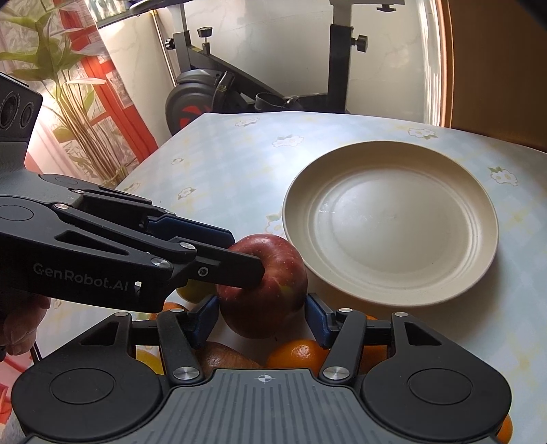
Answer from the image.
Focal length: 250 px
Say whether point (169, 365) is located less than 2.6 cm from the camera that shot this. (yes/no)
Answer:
no
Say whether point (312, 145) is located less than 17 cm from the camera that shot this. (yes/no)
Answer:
no
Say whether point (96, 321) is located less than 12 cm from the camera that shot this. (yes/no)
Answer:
no
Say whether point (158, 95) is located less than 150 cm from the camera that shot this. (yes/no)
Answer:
yes
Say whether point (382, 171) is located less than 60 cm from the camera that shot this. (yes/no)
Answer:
yes
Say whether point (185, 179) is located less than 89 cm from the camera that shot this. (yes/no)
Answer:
yes
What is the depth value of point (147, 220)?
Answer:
Relative to the camera, point (147, 220) sits at a depth of 14.9 cm.
